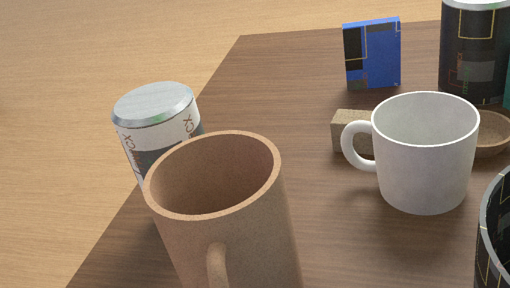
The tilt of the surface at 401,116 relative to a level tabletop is 88 deg.
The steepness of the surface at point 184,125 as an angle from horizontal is 90 deg.
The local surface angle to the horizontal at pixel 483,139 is 0 deg.
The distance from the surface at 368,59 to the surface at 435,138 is 15.5 cm.
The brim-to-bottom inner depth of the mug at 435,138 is 6.9 cm.
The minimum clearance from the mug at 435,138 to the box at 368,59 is 14.0 cm.
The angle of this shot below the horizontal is 34 deg.
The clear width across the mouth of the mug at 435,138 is 7.5 cm.
